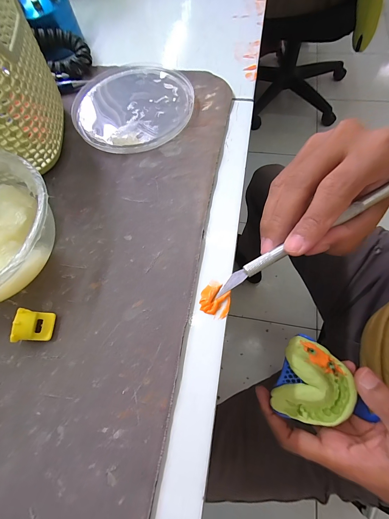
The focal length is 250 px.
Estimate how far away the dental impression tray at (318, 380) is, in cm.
21.8
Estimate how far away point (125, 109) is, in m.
0.215
